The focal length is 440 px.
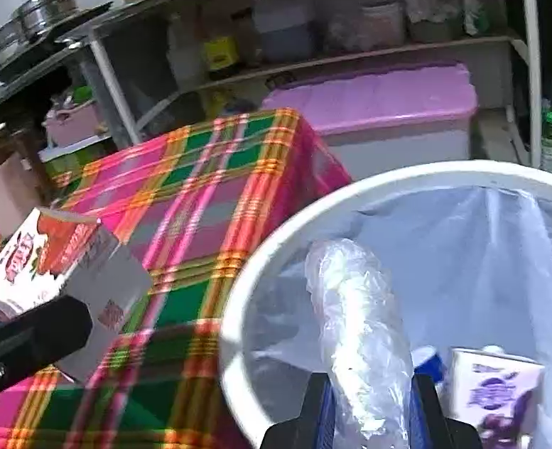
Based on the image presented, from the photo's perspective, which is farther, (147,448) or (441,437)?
(147,448)

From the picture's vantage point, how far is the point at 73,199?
1.729 ft

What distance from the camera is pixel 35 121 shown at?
1314 millimetres

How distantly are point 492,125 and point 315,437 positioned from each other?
1.395m

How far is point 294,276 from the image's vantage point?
0.289 m

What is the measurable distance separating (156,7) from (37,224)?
1.265m

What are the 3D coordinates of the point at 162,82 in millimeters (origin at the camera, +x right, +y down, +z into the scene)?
(-365, -441, 1285)

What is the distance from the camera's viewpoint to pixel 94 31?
0.983 m

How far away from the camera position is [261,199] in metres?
0.355

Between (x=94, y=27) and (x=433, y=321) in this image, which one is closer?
(x=433, y=321)

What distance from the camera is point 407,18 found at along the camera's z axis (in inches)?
41.36

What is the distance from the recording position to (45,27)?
1.119 meters

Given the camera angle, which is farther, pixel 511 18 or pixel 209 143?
pixel 511 18

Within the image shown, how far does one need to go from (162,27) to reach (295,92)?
0.529 m

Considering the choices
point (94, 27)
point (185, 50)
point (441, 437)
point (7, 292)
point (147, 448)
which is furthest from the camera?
point (185, 50)

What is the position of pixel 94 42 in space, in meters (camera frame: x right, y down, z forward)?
(-0.484, -0.471, 0.996)

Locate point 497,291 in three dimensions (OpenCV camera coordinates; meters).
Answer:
(0.163, 0.048, 0.290)

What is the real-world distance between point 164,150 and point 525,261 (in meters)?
0.418

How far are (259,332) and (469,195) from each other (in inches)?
6.79

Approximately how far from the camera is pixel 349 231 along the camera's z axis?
30.7cm

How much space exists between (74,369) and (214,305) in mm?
128

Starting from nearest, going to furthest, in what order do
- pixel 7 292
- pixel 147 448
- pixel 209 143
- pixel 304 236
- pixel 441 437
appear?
pixel 441 437
pixel 7 292
pixel 147 448
pixel 304 236
pixel 209 143

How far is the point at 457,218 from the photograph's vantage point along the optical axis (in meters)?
0.294
